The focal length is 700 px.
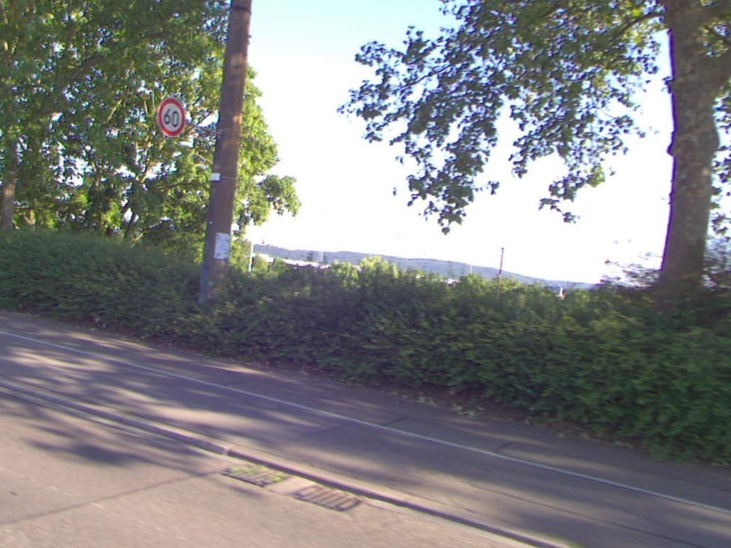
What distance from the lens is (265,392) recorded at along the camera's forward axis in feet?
29.2

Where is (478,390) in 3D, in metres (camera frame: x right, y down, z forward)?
(1.51, 1.53, 9.75)

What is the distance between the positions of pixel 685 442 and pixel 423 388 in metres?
3.22

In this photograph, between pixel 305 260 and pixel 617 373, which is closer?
pixel 617 373

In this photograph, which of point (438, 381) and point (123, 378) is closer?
point (123, 378)

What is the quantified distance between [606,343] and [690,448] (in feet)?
4.74

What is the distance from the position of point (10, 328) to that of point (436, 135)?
770cm

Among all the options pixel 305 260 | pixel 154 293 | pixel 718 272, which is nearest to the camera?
pixel 718 272

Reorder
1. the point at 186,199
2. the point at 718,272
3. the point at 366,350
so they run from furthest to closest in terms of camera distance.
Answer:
the point at 186,199 → the point at 366,350 → the point at 718,272

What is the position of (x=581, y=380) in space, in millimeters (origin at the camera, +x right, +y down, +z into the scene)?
(2615, 1246, 8844)

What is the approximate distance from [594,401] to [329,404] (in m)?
3.13

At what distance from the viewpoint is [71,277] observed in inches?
509

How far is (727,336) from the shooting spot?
29.4ft

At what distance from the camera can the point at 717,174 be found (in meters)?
12.3

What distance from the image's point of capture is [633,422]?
28.3 feet

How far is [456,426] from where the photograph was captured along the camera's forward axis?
8410 millimetres

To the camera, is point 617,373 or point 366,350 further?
point 366,350

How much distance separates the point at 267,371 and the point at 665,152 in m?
6.41

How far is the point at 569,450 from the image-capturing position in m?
8.02

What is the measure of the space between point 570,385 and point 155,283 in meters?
7.25

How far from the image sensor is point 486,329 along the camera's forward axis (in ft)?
31.5

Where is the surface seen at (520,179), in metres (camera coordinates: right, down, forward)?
(2.99, -1.77, 14.02)

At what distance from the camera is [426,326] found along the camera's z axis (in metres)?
9.88
